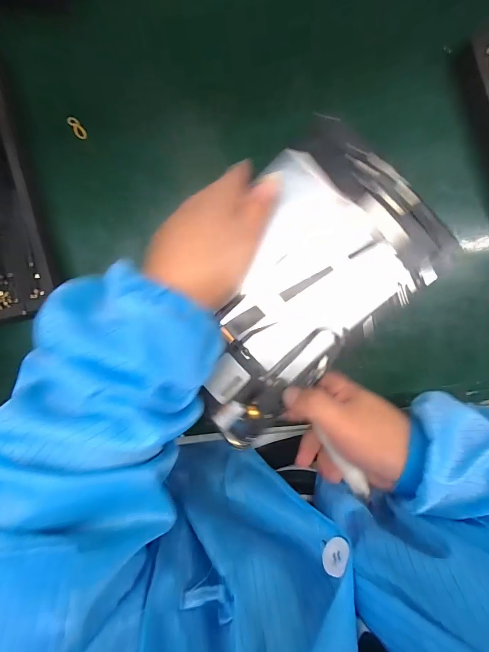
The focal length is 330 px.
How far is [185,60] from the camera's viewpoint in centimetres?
36.6

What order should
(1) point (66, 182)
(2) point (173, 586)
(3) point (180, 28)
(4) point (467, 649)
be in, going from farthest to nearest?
(3) point (180, 28) > (1) point (66, 182) > (2) point (173, 586) > (4) point (467, 649)

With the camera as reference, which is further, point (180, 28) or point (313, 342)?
point (180, 28)

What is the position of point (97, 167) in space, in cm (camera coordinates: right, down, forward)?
(-15.0, -16.1, 33.2)

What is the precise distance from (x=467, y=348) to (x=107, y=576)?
1.029 feet

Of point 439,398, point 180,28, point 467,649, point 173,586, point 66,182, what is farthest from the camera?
point 180,28

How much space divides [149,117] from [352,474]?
1.346 ft

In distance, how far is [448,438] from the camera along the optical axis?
21.1 centimetres

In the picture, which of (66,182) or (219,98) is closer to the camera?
(66,182)

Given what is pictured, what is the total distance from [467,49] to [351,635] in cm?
40.4

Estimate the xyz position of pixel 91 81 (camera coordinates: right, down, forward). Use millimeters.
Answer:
(-154, -246, 327)

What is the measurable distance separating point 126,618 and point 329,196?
0.959 ft

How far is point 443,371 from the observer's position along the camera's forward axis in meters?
0.290

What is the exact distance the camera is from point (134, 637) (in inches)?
5.82

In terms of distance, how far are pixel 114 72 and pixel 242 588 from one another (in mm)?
456

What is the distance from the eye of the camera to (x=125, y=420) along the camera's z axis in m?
0.165

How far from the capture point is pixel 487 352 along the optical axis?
0.291 metres

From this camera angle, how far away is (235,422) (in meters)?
0.254

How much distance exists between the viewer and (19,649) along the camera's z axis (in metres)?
0.127

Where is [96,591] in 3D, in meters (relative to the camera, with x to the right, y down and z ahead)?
(-0.067, 0.119, 0.146)

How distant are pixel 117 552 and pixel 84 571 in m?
0.019

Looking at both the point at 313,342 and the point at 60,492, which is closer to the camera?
the point at 60,492

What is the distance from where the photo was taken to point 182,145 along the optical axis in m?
0.383
